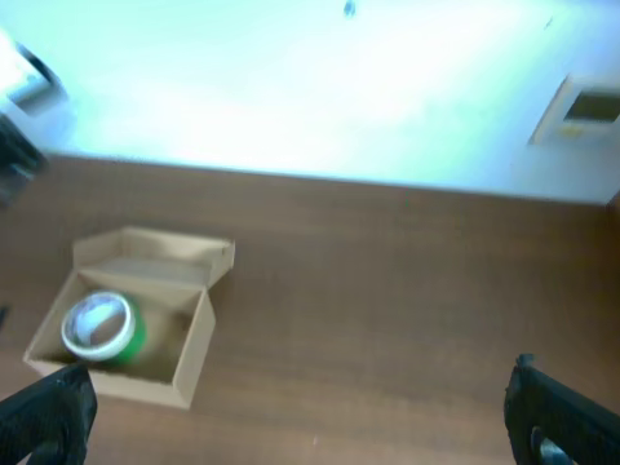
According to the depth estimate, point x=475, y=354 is 63.5 cm from the camera.
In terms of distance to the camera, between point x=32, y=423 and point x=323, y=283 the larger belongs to point x=323, y=283.
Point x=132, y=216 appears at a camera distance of 76.7 cm.
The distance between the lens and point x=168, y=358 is 60.5 cm.
